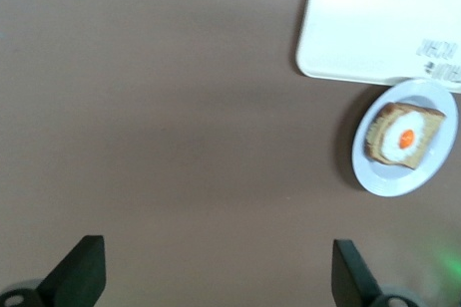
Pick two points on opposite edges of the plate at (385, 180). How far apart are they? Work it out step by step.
Physical size ≈ 21.8 cm
Edge pixels: (360, 182), (449, 93)
Size in the image = sqrt((449 - 360)^2 + (182 - 93)^2) = 126 px
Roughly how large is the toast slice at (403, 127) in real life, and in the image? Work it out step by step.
Physical size ≈ 11.0 cm
Edge pixels: (384, 164), (416, 105)
Size in the image = sqrt((416 - 384)^2 + (164 - 105)^2) = 67 px
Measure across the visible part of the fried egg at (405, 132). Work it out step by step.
Physical size ≈ 9.1 cm
Edge pixels: (391, 161), (415, 112)
Size in the image = sqrt((415 - 391)^2 + (161 - 112)^2) = 55 px
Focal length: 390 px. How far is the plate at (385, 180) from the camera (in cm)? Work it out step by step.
Depth = focal length * physical size / size in the image = 390 * 21.8 / 126 = 67.5 cm
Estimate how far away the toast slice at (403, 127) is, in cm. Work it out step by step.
Depth = focal length * physical size / size in the image = 390 * 11.0 / 67 = 64.0 cm
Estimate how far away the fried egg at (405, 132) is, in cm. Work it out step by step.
Depth = focal length * physical size / size in the image = 390 * 9.1 / 55 = 64.5 cm
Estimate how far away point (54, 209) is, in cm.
52.4
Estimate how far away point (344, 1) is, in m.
0.569
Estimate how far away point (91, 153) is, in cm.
51.6
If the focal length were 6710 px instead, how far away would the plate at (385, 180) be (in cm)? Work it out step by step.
Depth = focal length * physical size / size in the image = 6710 * 21.8 / 126 = 1160.9 cm
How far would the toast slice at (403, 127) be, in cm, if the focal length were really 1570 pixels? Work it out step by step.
Depth = focal length * physical size / size in the image = 1570 * 11.0 / 67 = 257.8 cm
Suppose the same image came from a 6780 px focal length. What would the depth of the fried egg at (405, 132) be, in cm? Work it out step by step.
Depth = focal length * physical size / size in the image = 6780 * 9.1 / 55 = 1121.8 cm
